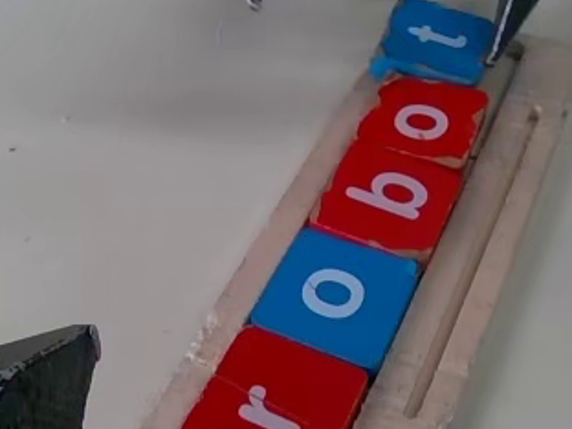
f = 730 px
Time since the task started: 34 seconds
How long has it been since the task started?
It has been 34 seconds since the task started.
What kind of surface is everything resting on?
Everything is resting on a plain, pale, off-white surface.
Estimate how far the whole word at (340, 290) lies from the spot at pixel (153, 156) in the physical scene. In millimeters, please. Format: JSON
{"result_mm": 74}
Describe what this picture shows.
Red and blue tiles with white lowercase letters sit in a row in a wooden holder on a pale surface, with dark gripper tips at the edges of the view.
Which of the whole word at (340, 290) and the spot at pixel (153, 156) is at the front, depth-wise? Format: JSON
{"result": "whole word at (340, 290)"}
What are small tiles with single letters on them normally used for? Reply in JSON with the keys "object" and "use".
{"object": "letter tiles", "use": "spelling out words"}
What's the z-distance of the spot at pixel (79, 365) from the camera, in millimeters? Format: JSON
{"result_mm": 91}
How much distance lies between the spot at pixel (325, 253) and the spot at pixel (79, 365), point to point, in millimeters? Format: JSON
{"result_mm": 91}
